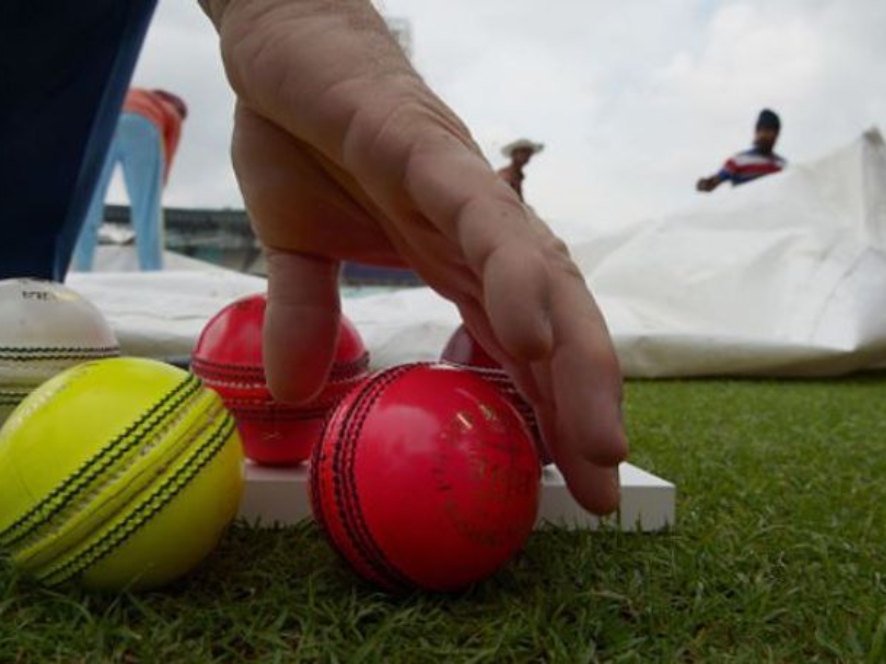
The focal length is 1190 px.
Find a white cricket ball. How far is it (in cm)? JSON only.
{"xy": [6, 351], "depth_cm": 46.2}
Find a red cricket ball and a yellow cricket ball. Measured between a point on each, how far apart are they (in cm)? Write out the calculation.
Red cricket ball: at (424, 478), depth ≈ 36.0 cm
Yellow cricket ball: at (115, 475), depth ≈ 36.2 cm
Gap in the image plane ≈ 9.4 cm
Depth gap = 36.2 − 36.0 = 0.2 cm
Distance = √(gap in the image plane² + depth gap²) = √(9.4² + 0.2²) = 9.4 cm
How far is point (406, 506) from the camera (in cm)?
36.0
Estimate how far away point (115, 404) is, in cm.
37.3
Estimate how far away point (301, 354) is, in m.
0.438
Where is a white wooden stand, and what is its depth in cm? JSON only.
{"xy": [264, 504], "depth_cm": 44.1}
